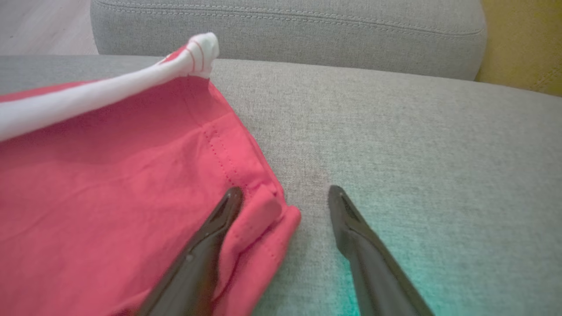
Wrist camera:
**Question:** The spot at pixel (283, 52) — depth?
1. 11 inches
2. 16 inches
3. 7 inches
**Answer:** 1

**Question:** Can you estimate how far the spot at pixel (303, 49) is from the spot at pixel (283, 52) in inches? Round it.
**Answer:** 1 inch

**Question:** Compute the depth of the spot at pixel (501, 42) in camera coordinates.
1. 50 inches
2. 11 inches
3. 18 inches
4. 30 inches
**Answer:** 2

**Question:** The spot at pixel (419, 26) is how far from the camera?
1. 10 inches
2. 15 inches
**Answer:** 1

